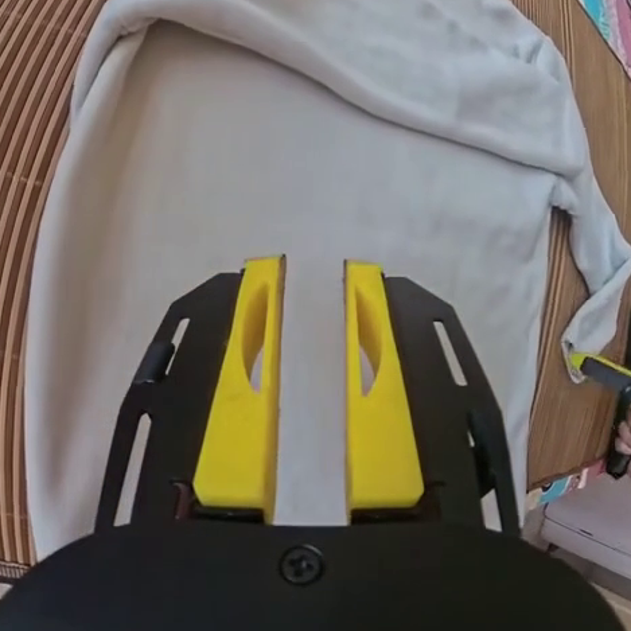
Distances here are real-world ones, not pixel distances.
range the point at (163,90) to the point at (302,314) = 17.1 cm
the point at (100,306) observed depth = 19.3 cm
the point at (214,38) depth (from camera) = 19.7 cm
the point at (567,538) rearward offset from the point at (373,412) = 188.3 cm
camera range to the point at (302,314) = 26.1 cm
